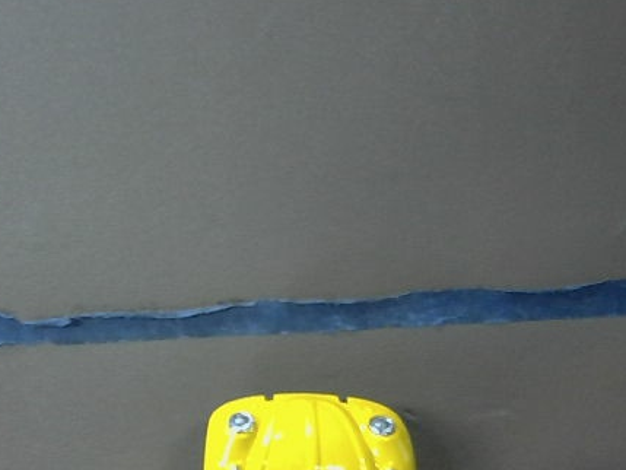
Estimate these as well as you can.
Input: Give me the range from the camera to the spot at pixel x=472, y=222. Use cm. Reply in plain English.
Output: I'd estimate 18.7 centimetres.
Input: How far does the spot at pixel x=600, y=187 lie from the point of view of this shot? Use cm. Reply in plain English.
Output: 19.0 centimetres.
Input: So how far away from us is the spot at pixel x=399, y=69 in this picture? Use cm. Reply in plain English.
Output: Around 18.7 centimetres.
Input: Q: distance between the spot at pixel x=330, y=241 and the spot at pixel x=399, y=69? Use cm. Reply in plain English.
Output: It comes to 4.9 centimetres.
